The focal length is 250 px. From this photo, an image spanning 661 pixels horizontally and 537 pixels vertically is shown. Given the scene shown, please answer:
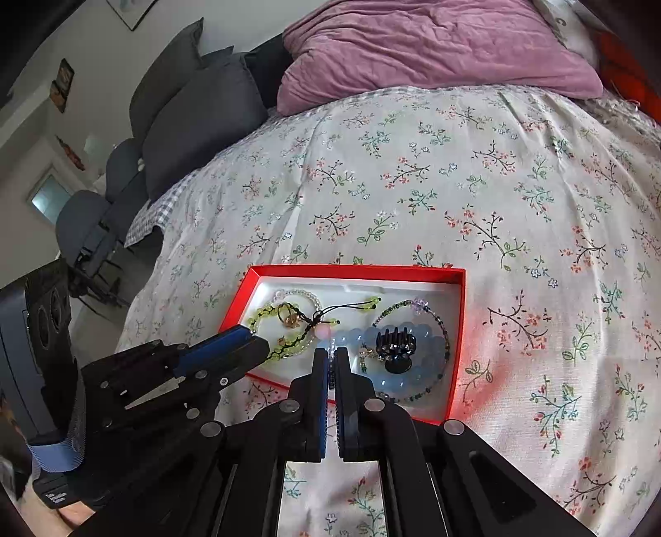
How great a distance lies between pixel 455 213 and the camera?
21.6 cm

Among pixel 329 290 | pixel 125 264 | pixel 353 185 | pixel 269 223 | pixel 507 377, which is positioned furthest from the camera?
pixel 125 264

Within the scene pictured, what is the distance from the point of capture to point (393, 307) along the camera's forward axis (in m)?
0.156

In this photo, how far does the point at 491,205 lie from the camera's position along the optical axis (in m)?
0.201

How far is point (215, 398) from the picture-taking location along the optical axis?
0.360 ft

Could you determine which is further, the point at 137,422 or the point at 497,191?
the point at 497,191

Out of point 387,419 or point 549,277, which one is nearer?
point 387,419

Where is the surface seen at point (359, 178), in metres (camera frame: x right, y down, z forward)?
(0.034, -0.140, 0.293)

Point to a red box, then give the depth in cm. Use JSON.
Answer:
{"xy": [355, 269], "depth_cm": 17.5}

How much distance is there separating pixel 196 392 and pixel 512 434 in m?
0.185

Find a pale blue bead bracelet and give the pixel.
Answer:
(430,364)

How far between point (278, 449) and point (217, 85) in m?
0.927

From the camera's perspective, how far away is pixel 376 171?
0.934 feet

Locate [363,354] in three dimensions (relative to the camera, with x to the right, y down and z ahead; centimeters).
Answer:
(2.0, 4.0, 15.5)

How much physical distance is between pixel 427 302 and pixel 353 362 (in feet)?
0.196

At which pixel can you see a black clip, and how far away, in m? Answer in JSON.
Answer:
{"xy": [395, 341], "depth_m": 0.138}

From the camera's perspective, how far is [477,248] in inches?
7.55

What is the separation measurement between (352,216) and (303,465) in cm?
24.4

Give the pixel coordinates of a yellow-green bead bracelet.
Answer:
(265,314)

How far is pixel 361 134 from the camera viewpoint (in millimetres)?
309

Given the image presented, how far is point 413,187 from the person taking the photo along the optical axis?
0.252 m
